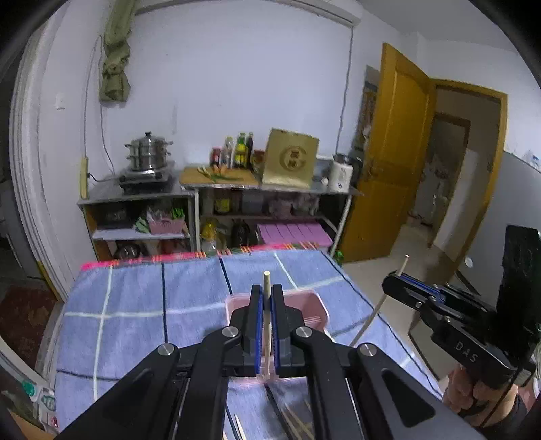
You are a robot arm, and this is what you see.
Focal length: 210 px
The pink divided basket at pixel 313,306 appears at a camera distance of 325 mm.
The range from the camera to the spot at 311,262 is 621 mm.
The distance between the lens and the spot at 407,352 is 355 mm.
Measured from the camera, the farther of the steamer pot at pixel 147,156 and the yellow door at pixel 399,169 is the yellow door.
The distance from the camera to the blue checked cloth at pixel 135,305 is 386 mm.
Looking at the spot at 163,97 and the spot at 364,349, what sits nearer the lens is the spot at 364,349.
